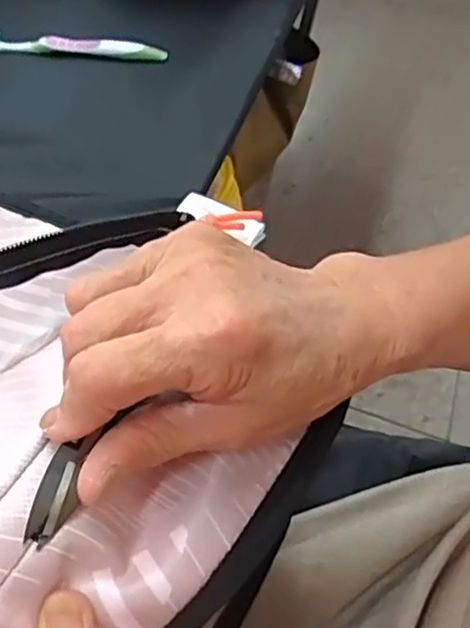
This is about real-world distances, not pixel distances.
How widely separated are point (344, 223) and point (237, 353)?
1527mm

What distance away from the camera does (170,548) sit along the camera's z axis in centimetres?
23.1

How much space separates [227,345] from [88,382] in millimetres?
44

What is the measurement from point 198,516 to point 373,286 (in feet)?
0.37

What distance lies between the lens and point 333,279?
270 mm

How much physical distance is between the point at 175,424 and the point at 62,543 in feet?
0.19

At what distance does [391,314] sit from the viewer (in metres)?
0.26

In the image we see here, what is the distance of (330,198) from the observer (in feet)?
5.60

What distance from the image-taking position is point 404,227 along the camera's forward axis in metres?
1.77

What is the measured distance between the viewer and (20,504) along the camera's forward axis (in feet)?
0.70

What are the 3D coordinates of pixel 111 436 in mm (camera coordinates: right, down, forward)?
(-43, 43, 217)

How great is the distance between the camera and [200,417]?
22.6 cm

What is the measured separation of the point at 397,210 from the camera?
1.78m

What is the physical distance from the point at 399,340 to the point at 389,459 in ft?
0.77

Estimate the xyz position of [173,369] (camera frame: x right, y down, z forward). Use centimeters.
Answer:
(-2.0, 1.8, 20.0)

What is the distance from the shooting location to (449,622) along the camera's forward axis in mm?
358

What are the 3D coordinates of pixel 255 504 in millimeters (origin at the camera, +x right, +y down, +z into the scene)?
(6, 73, 248)
